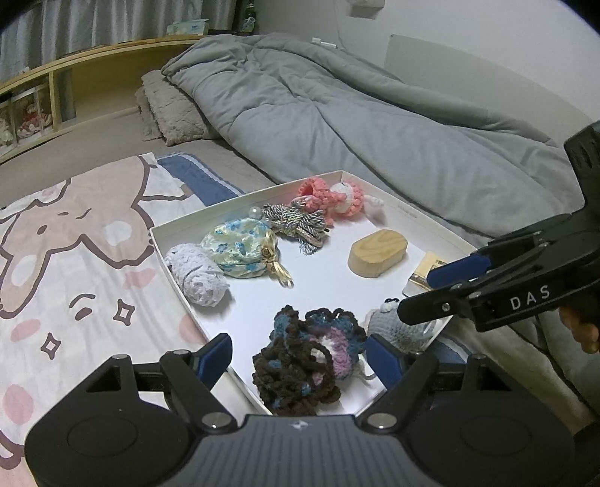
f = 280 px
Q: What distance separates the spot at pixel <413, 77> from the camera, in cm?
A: Roughly 70 centimetres.
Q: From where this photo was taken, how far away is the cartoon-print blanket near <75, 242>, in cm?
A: It's about 30 centimetres away.
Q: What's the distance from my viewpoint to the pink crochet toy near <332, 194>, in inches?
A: That's 14 inches.
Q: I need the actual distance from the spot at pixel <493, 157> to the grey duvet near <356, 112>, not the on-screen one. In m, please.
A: About 0.27 metres.
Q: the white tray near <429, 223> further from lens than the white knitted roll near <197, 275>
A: yes
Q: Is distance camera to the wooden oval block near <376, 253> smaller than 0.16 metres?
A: no
